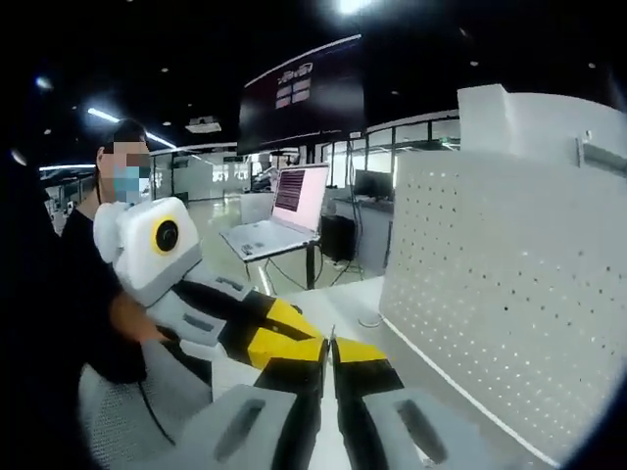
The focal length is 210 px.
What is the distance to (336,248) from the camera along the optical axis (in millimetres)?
2621

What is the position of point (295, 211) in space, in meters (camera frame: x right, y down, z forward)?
(-0.114, -0.109, 0.753)

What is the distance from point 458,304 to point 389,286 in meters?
0.178

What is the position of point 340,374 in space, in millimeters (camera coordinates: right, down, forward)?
(6, 53, 69)

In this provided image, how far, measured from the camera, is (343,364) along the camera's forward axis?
7.5cm

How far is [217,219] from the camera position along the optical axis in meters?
4.281

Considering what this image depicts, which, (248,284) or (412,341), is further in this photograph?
(412,341)

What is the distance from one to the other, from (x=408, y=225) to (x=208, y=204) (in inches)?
215.02

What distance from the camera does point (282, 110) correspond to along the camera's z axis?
0.585 m

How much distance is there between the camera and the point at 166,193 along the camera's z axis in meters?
4.281

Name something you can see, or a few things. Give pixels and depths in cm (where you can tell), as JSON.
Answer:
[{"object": "mounting plate", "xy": [499, 294], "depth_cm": 20.0}, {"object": "person", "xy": [89, 284]}, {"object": "open laptop", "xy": [279, 215], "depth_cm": 83.9}]

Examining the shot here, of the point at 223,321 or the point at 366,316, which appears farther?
the point at 366,316

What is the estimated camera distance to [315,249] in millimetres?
3159

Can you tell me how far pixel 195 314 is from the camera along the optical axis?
0.116 meters

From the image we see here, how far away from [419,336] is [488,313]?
15.9 cm

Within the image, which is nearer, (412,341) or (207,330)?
(207,330)

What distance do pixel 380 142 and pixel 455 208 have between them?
16.167 ft

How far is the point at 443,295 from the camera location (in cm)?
29.5
